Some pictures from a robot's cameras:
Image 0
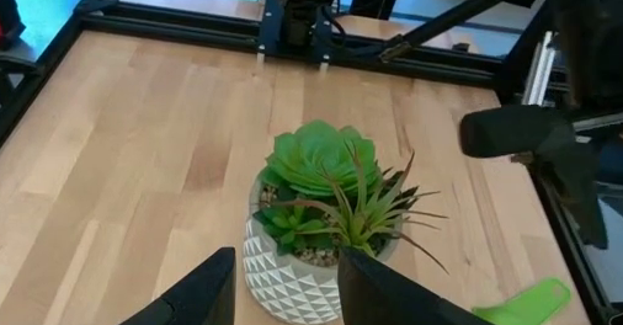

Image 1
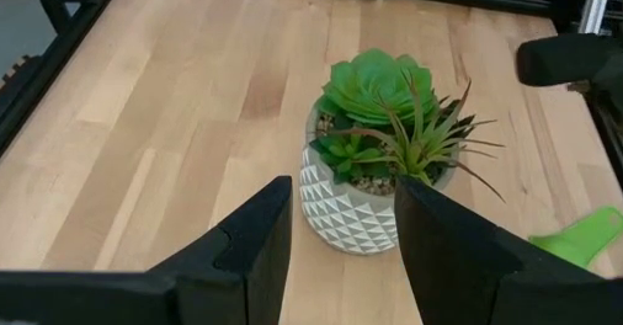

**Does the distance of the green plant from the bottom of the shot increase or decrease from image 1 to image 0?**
Decrease

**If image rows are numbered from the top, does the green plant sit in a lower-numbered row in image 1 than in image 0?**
Yes

